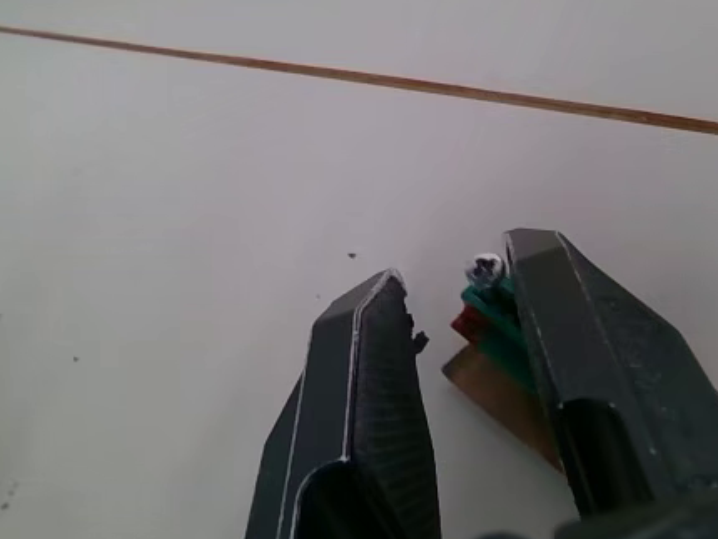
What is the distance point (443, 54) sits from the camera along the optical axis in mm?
176

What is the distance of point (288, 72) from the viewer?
0.645ft

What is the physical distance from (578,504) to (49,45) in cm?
27.4

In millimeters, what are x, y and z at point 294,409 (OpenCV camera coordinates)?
(-7, 16, 77)

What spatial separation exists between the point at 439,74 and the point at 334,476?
13.1cm

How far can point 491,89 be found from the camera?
16.4cm

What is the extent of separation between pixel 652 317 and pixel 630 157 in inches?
3.15

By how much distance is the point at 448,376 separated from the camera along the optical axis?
115mm

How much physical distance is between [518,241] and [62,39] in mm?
241

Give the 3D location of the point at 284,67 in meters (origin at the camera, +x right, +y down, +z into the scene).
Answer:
(-0.022, -0.061, 0.199)

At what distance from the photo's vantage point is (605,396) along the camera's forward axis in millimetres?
63

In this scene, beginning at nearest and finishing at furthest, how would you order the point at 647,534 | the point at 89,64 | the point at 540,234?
1. the point at 647,534
2. the point at 540,234
3. the point at 89,64

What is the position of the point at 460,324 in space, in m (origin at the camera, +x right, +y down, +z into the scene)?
(0.018, 0.010, 0.115)

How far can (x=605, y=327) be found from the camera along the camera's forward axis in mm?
69

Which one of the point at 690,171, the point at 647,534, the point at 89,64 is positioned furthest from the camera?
the point at 89,64

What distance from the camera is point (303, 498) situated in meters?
0.066

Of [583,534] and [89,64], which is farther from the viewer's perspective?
[89,64]

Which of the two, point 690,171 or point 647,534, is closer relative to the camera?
point 647,534

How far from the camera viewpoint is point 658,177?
5.30 inches

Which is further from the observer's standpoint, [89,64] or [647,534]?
[89,64]

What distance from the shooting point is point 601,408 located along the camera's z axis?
0.062 meters
